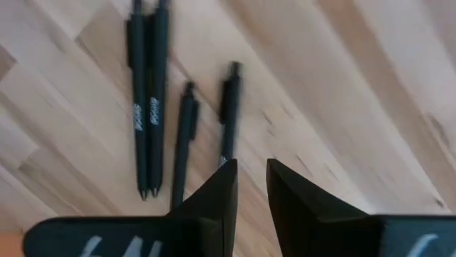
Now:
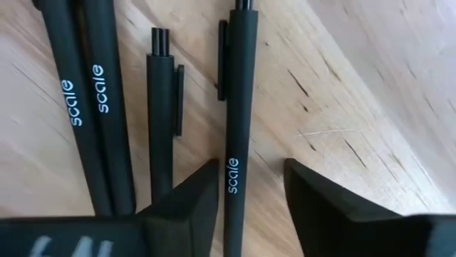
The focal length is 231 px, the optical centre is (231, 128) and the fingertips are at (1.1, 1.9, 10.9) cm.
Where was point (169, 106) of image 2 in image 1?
[189, 123]
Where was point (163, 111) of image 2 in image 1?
[187, 126]
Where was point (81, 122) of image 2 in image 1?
[141, 128]
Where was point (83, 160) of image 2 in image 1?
[137, 150]
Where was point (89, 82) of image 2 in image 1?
[147, 106]
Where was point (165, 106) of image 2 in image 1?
[188, 123]
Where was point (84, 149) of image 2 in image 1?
[139, 144]
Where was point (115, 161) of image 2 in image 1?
[154, 152]
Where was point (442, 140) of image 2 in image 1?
[356, 155]
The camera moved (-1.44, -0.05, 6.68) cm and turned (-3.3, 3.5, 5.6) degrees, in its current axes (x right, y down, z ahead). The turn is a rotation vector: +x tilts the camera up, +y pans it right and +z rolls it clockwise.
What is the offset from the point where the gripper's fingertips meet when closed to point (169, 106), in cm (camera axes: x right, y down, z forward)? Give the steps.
Same point in image 1: (189, 123)
Lens distortion: small
With the camera's turn undone = (189, 123) rotated by (3.3, -3.5, -5.6) degrees = (173, 114)
Disparity in y = 114 - 106 = 8 px, too small to triangulate
Estimated depth ~ 9.0 cm
Right of the camera = (x - centre x) * depth / focal length = (169 - 231) * 9.0 / 231 = -2.4 cm
Down from the camera = (y - centre y) * depth / focal length = (106 - 128) * 9.0 / 231 = -0.9 cm
Offset = (right, down, depth) - fingertips = (-2.4, -0.9, 9.0) - (1.1, 1.9, 10.9) = (-3.5, -2.8, -1.9) cm
Between the fingers? no
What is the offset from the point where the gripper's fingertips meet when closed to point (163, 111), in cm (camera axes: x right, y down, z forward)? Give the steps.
Same point in image 1: (187, 126)
Lens distortion: small
With the camera's turn undone = (187, 126) rotated by (3.3, -3.5, -5.6) degrees = (171, 118)
Disparity in x = 171 - 163 = 8 px, too small to triangulate
Estimated depth ~ 9.0 cm
Right of the camera = (x - centre x) * depth / focal length = (163 - 231) * 9.0 / 231 = -2.6 cm
Down from the camera = (y - centre y) * depth / focal length = (111 - 128) * 9.0 / 231 = -0.7 cm
Offset = (right, down, depth) - fingertips = (-2.6, -0.7, 9.0) - (1.1, 1.9, 10.9) = (-3.7, -2.6, -1.9) cm
Between the fingers? no
